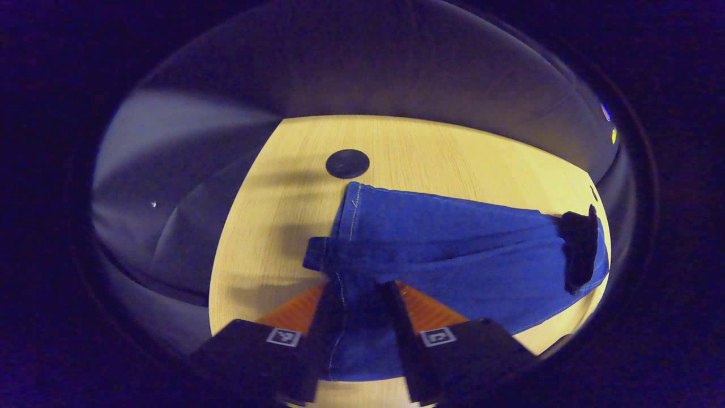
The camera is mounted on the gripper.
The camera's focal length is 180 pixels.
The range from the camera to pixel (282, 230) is 176 mm.
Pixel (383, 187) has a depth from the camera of 197 mm.
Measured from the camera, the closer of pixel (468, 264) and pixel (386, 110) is pixel (468, 264).
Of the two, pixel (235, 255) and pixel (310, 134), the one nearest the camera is pixel (235, 255).
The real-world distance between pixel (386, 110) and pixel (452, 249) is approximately 223 mm.
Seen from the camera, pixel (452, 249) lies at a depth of 150 mm.
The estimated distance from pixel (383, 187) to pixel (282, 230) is 120 mm.
